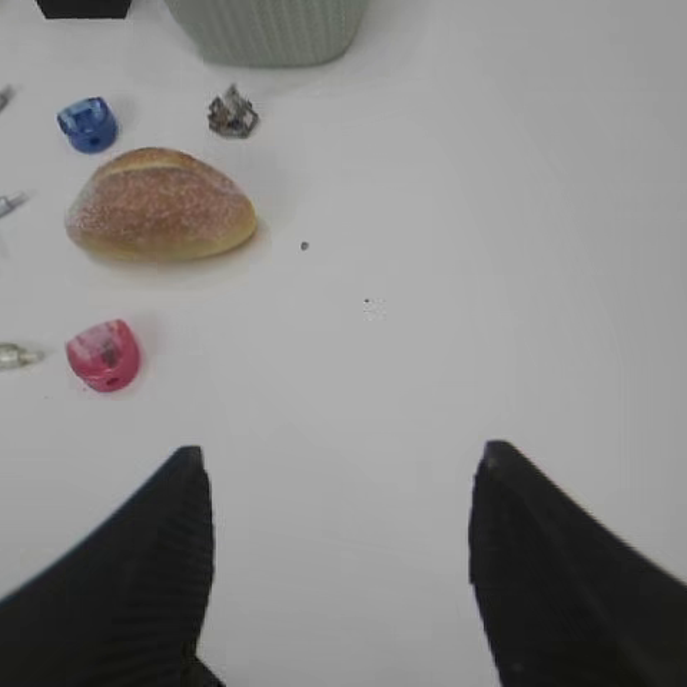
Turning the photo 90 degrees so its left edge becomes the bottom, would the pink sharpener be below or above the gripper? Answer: Below
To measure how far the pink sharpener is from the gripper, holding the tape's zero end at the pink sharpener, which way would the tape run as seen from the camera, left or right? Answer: Right
